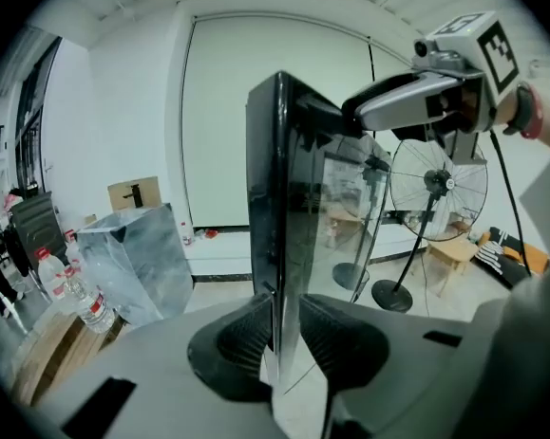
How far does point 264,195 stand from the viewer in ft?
0.299

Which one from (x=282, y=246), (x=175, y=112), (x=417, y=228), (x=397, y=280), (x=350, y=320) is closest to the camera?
(x=350, y=320)

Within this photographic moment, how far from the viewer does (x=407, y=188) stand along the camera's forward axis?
1.374 meters

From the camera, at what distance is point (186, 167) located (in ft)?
3.595

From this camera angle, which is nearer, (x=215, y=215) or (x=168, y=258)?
(x=168, y=258)

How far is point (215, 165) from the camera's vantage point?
1123 mm

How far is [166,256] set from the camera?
0.873m

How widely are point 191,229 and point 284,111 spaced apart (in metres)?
1.421

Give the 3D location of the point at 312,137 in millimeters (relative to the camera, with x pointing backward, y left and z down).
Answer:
(-85, -24, -54)

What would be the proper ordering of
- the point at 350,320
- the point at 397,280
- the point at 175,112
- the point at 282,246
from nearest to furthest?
the point at 350,320 < the point at 282,246 < the point at 175,112 < the point at 397,280

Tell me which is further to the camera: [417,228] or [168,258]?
[417,228]

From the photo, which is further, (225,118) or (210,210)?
(210,210)

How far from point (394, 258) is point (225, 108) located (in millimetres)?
2473

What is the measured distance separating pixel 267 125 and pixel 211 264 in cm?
136.3

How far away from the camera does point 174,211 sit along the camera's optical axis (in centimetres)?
100.5

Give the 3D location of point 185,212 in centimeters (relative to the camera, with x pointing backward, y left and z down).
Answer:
(-116.4, 78.5, -6.1)

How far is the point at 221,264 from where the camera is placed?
4.057 ft

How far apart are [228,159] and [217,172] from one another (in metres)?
0.141

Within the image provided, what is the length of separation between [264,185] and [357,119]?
0.103 m

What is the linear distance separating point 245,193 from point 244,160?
28.2cm

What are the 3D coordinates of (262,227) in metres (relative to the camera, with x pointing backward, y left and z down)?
(-0.098, 0.008, 0.005)

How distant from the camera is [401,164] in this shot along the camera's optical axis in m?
1.261

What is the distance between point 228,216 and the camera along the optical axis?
4.231 feet
